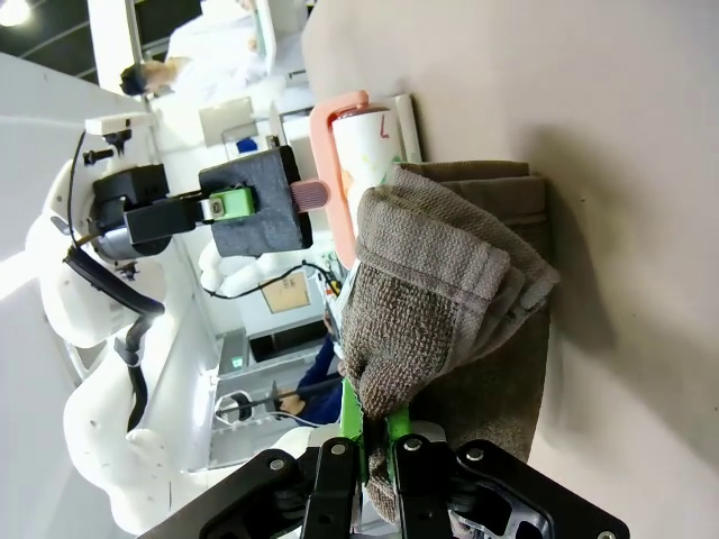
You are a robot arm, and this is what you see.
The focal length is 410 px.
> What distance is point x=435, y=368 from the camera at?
11.2 cm
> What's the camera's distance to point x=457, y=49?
19.3 cm
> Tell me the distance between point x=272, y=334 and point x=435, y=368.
557.3 cm
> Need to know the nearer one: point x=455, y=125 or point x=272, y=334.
point x=455, y=125
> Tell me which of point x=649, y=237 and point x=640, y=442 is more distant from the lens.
point x=640, y=442
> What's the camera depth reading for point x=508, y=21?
14.4 cm
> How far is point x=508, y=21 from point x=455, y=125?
8.7 cm
